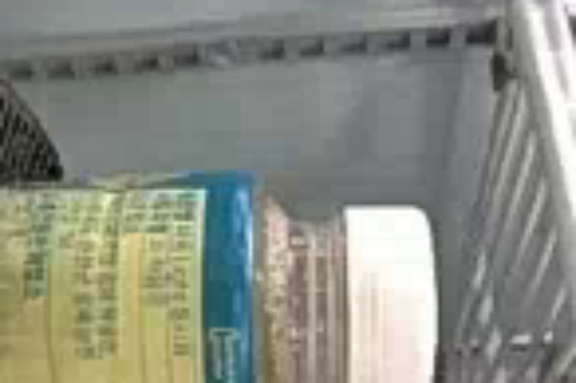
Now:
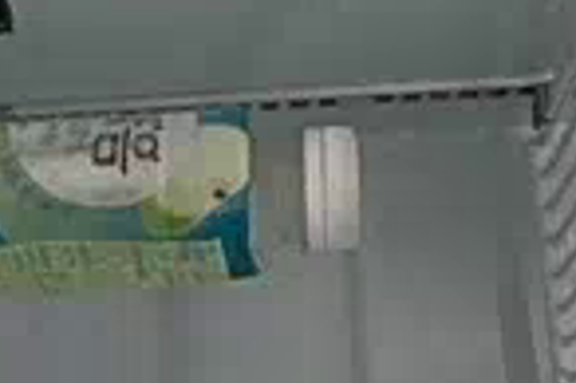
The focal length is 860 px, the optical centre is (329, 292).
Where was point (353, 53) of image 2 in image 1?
hidden
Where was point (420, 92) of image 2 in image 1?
hidden
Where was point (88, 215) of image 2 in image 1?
out of view
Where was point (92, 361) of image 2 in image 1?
out of view
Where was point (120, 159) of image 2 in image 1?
out of view
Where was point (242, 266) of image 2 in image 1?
out of view
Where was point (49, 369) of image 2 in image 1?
out of view
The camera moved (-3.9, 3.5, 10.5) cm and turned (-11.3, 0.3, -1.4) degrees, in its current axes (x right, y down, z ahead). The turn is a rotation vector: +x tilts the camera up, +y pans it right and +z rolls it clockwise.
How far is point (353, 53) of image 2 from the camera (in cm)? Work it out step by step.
Match in image 1: hidden, so can't triangulate
Estimated depth ≈ 38.8 cm
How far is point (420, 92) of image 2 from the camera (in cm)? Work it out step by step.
Match in image 1: hidden, so can't triangulate
Estimated depth ≈ 42.3 cm
